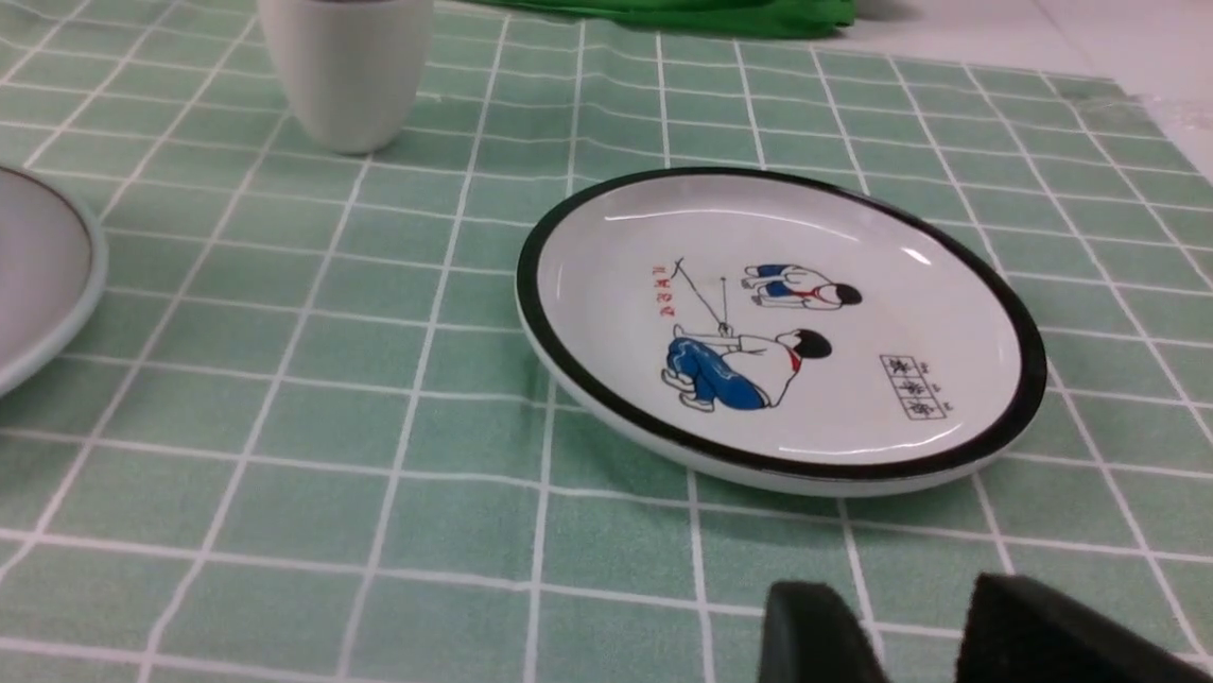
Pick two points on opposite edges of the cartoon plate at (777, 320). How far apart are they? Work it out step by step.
Actual size: about 18.8 cm
Edges: (519, 258), (1039, 407)
Apparent size = sqrt((1039 - 519)^2 + (407 - 258)^2) = 541 px
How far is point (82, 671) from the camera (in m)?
0.243
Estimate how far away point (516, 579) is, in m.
0.277
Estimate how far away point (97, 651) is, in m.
0.248
